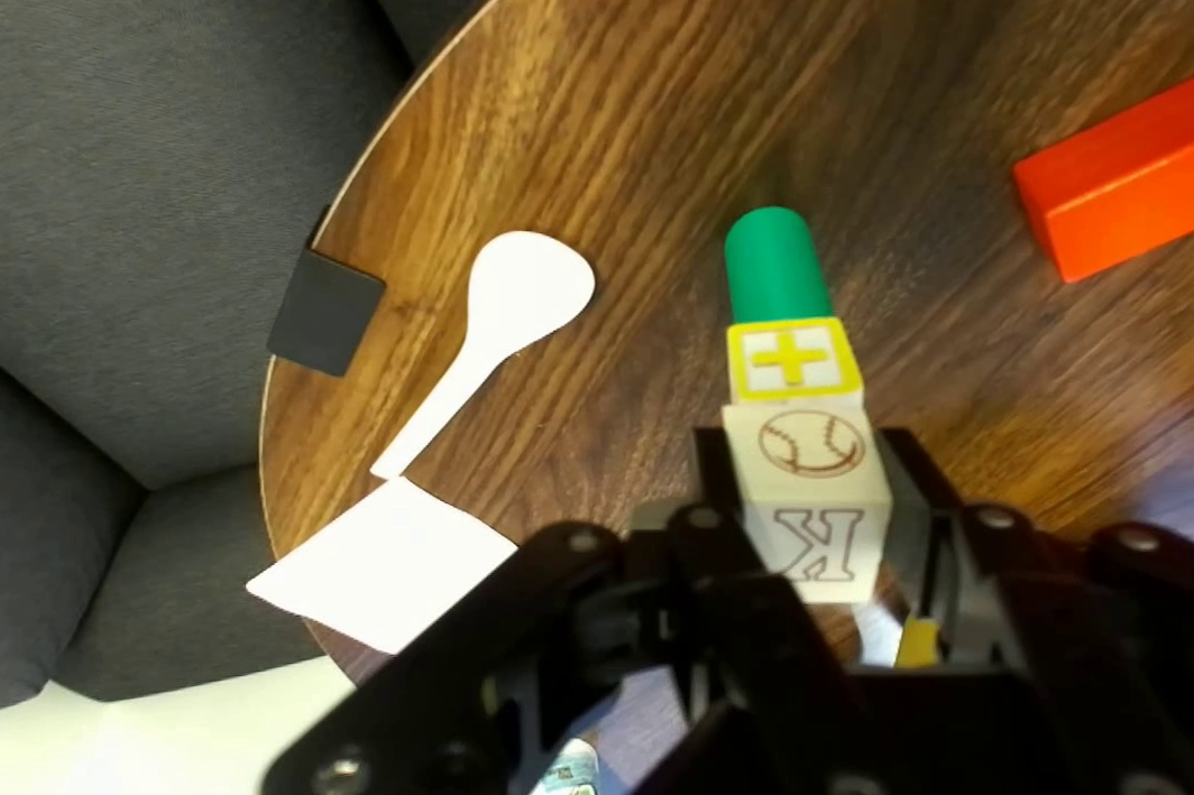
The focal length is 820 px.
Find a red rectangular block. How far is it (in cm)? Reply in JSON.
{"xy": [1154, 177], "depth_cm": 21.9}
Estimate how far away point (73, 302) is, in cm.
104.2
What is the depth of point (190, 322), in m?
1.06
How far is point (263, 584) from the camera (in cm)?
39.3
